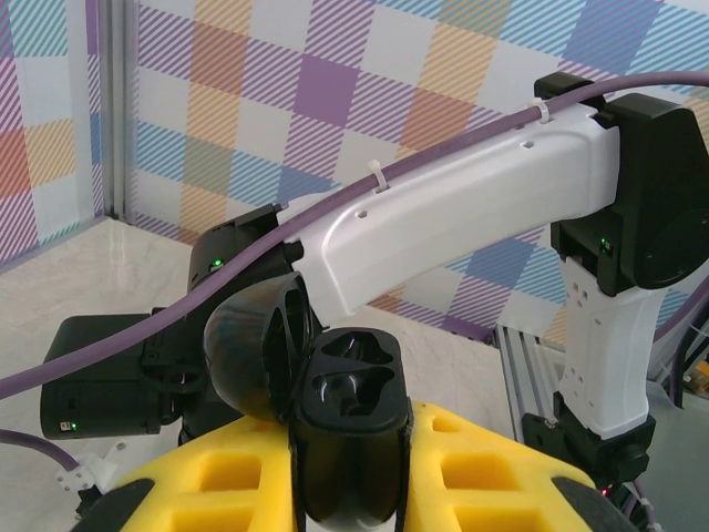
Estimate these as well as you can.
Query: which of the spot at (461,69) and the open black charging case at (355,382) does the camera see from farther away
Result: spot at (461,69)
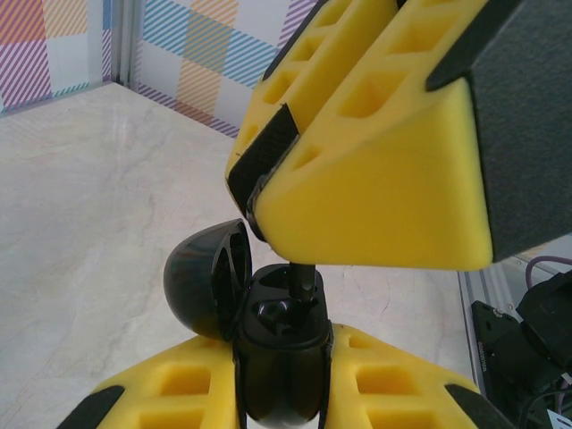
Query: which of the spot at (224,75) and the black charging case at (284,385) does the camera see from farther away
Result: spot at (224,75)
